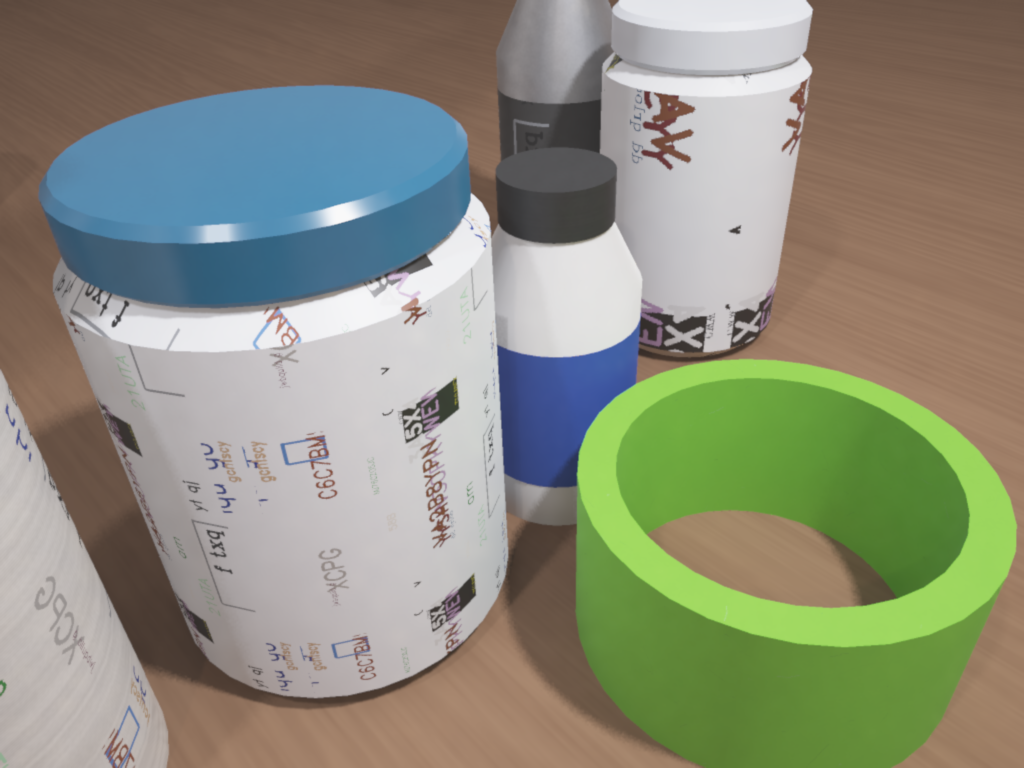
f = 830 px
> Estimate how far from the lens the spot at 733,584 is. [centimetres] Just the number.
22.4
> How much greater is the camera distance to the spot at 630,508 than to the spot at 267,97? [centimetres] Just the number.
3.8
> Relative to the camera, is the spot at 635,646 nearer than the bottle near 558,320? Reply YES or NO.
YES
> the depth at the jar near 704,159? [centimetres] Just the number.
26.3
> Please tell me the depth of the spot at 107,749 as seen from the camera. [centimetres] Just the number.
16.2
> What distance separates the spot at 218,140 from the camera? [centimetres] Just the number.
16.4
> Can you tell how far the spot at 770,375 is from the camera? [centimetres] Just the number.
22.0
